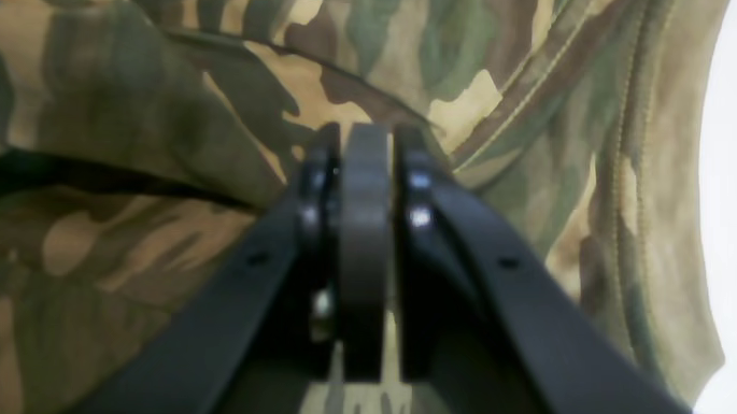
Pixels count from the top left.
| distance the surface at (624, 243) to the surface at (325, 19) | 10.1 cm |
| the surface at (575, 382) distance from lens | 6.2 cm |
| nearer of the surface at (477, 395) and the surface at (617, 147) | the surface at (477, 395) |
| distance from camera to the surface at (537, 291) | 7.6 cm |
| the surface at (472, 255) or the surface at (325, 19) in front | the surface at (472, 255) |
| dist the surface at (477, 395) to the surface at (537, 291) | 1.7 cm |
